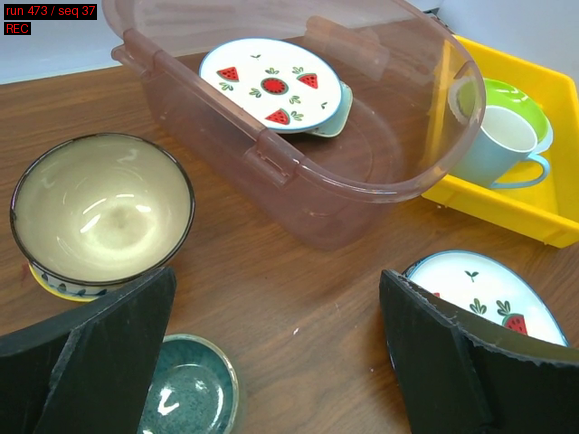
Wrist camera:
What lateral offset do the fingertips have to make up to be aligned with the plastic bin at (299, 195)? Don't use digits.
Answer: Right by thirteen millimetres.
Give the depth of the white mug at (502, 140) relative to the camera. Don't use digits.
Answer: Four hundred fifty-five millimetres.
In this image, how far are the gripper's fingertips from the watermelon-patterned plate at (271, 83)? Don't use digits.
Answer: Four hundred thirty-three millimetres.
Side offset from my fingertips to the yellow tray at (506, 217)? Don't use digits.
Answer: Right by two hundred ninety-five millimetres.
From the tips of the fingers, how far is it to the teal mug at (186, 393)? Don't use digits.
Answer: Two hundred twenty-three millimetres.
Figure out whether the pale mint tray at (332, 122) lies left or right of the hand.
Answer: Right.
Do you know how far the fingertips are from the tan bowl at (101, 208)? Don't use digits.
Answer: Two hundred thirty-three millimetres.
